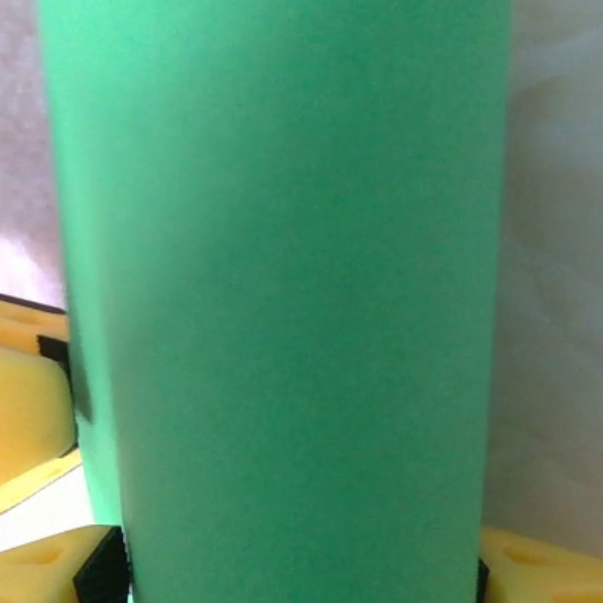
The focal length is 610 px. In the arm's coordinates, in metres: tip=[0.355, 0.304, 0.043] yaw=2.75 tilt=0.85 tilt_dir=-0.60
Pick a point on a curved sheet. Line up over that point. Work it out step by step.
Curved sheet: at (280, 257)
Spot straight below the gripper: (284, 553)
Gap right in the picture ≈ 0.018 m
Gap up in the picture ≈ 0.051 m
Picture right, in the arm's axes = (cos(yaw), sin(yaw)) = (cos(2.75), sin(2.75)) = (-0.924, 0.382)
Picture up, in the arm's axes = (-sin(yaw), cos(yaw)) = (-0.382, -0.924)
Move = gap right · picture right + gap up · picture up = 0.018 · (-0.924, 0.382) + 0.051 · (-0.382, -0.924) = (-0.036, -0.040) m
Target = tip + move = (0.355, 0.304) + (-0.036, -0.040) = (0.319, 0.264) m
Length of the move = √((-0.036)² + (-0.040)²) = 0.054 m
Lined up already (within 0.02 m)? 0.054 ≥ 0.02, so no
